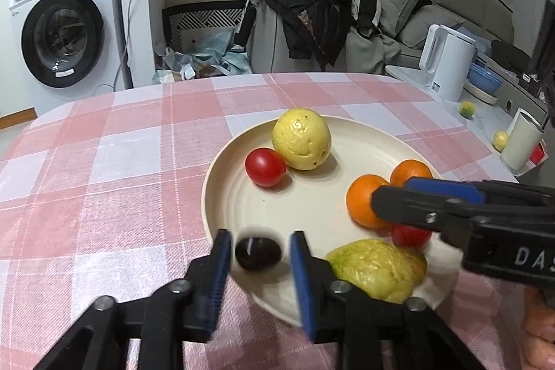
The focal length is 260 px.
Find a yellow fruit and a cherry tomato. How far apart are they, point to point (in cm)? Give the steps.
Yellow fruit: at (301, 134), depth ≈ 18.7 cm
Cherry tomato: at (263, 164), depth ≈ 18.6 cm
Gap across the image ≈ 3.5 cm
Depth gap = 18.7 - 18.6 = 0.1 cm
Distance = √(gap across the image² + depth gap²) = √(3.5² + 0.1²) = 3.5 cm
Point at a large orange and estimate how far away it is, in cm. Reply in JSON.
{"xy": [358, 196], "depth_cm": 16.0}
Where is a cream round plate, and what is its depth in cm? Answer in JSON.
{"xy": [308, 202], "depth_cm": 18.9}
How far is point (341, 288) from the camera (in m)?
0.073
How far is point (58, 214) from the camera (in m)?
0.165
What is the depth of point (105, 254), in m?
0.148
